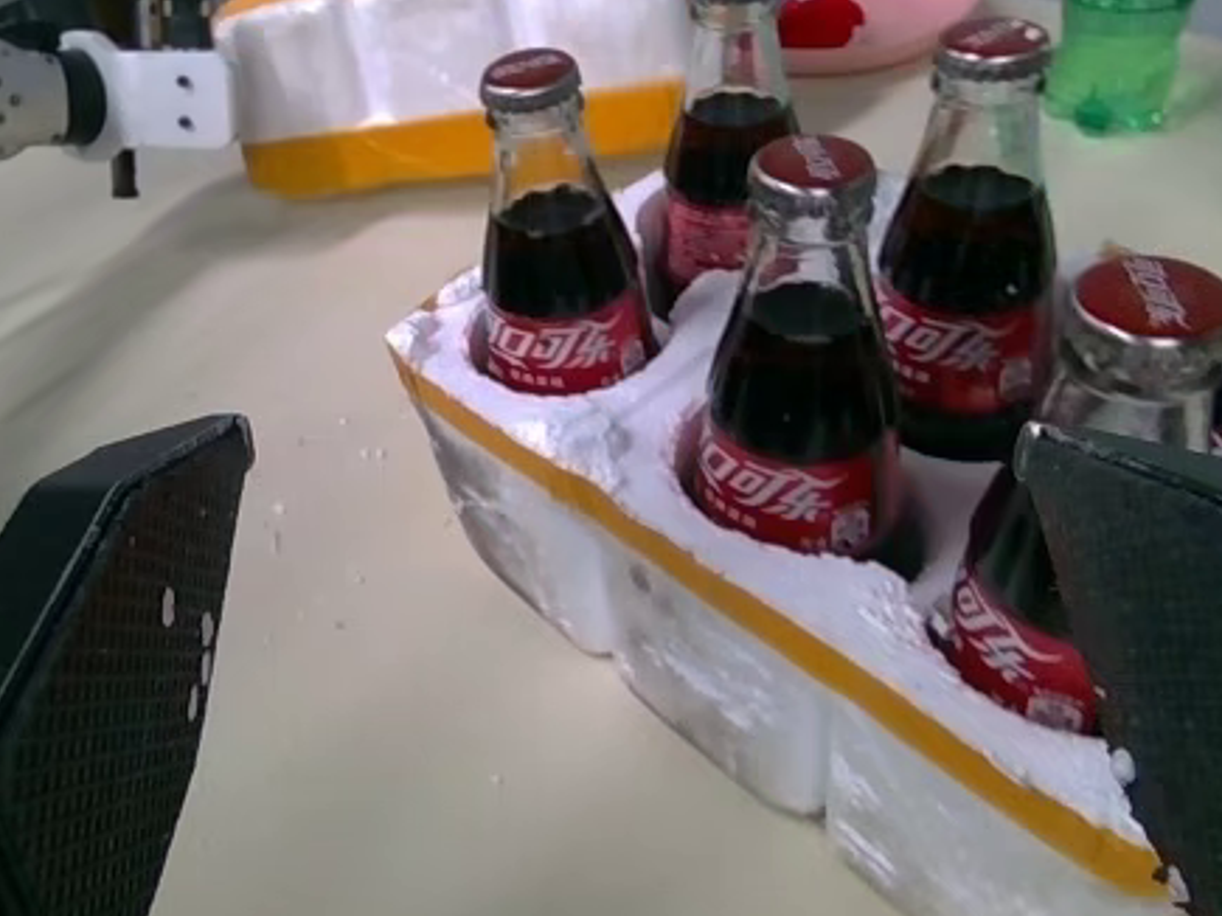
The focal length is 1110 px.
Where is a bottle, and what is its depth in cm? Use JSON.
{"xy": [967, 268], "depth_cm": 28.3}
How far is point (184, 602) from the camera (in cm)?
8.2
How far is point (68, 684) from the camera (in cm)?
6.4
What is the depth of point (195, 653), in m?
0.09
